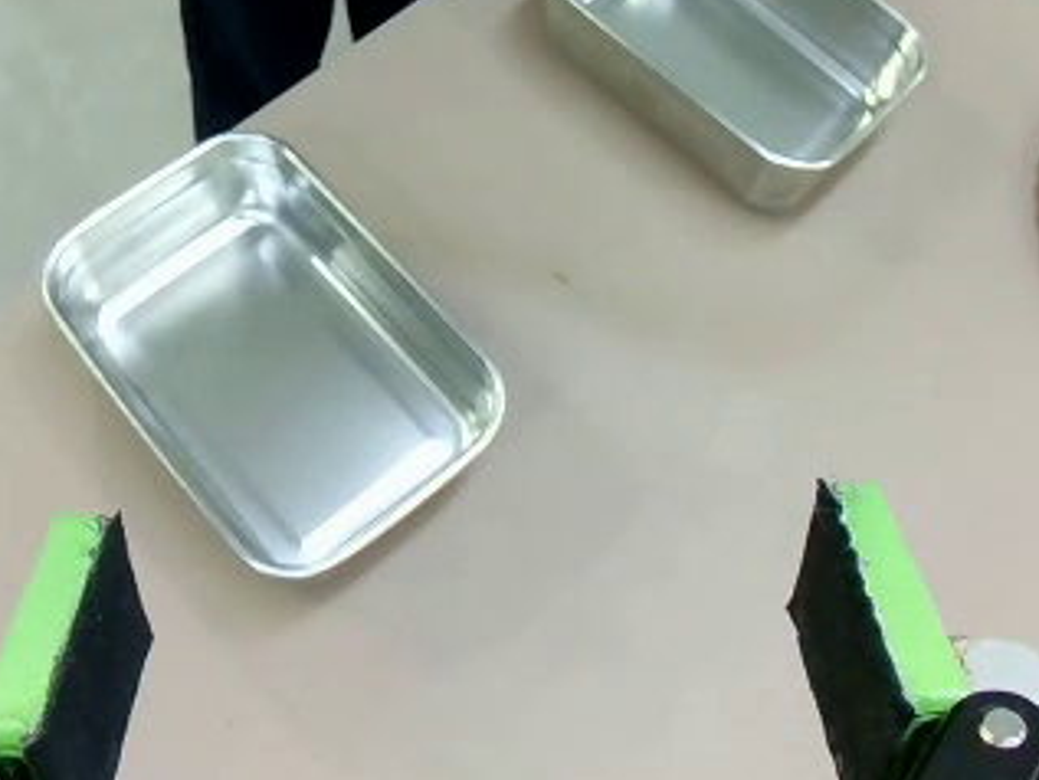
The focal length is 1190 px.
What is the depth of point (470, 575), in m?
0.480
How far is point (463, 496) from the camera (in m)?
0.498
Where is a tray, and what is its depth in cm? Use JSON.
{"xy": [303, 388], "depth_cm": 52.2}
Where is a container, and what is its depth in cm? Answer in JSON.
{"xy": [716, 27], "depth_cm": 61.1}
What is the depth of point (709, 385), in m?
0.521
